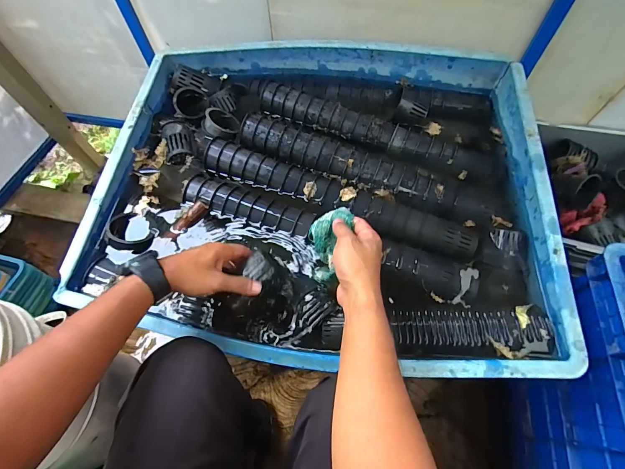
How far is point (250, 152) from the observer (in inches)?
24.12

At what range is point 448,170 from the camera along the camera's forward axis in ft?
2.00

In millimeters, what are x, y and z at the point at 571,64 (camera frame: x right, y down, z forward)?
(574, -377, 698)

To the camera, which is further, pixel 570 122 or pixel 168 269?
pixel 570 122

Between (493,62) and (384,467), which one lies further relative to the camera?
(493,62)

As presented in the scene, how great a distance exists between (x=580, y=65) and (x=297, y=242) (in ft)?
2.43

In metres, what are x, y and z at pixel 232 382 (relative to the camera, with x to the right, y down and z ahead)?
(-0.102, 0.187, 0.398)

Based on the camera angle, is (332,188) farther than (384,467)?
Yes

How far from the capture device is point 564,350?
1.416 feet

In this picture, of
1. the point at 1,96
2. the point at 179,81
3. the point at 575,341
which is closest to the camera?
the point at 575,341

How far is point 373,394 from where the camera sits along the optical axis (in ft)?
0.99

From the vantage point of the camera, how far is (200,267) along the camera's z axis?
40.3 centimetres

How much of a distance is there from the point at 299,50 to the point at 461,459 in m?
1.02

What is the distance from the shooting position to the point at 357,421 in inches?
11.62

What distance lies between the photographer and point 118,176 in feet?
1.96

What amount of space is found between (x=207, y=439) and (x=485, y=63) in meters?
0.80

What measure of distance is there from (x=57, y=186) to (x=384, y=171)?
4.208 feet

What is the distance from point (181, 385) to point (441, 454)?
0.71 m

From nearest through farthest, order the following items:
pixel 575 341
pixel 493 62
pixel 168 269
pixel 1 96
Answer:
pixel 168 269 → pixel 575 341 → pixel 493 62 → pixel 1 96

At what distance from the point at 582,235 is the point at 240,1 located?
92.1cm

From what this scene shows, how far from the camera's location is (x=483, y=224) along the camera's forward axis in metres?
0.55

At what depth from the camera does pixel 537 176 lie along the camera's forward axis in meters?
0.53

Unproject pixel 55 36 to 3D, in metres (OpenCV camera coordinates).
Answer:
(-0.748, -0.576, 0.913)
